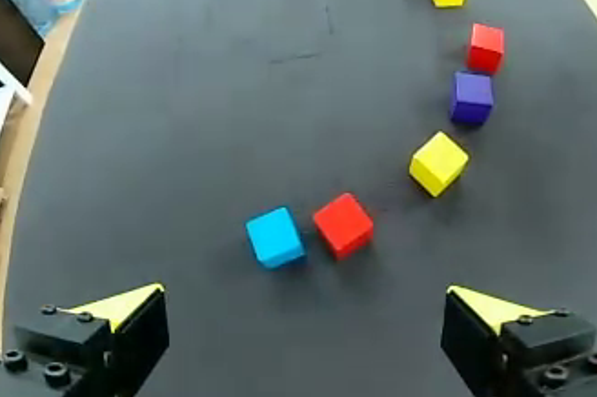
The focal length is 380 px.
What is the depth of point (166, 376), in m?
0.240
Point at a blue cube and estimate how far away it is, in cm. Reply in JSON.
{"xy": [273, 237], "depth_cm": 25.4}
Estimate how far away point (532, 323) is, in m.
0.069
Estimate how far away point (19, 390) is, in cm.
4.6
